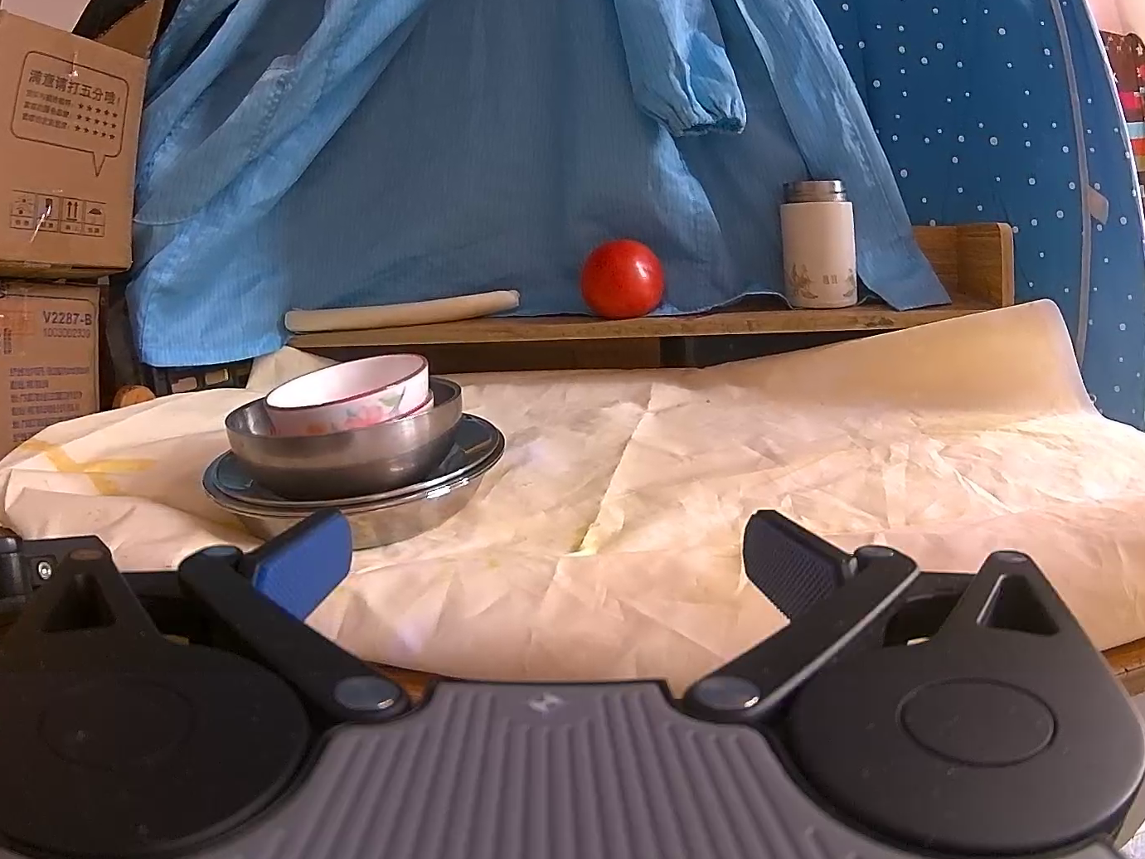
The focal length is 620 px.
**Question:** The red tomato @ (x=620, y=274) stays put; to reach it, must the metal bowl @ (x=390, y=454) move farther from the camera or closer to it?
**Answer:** farther

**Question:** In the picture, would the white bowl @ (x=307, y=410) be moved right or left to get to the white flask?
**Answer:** right

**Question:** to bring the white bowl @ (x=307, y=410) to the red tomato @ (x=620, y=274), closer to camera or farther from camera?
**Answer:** farther

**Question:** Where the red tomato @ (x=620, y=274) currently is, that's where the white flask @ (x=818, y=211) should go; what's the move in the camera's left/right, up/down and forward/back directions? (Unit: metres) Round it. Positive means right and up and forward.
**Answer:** (-0.15, -0.05, +0.05)

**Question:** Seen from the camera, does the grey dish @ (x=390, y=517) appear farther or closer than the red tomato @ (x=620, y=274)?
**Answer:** closer

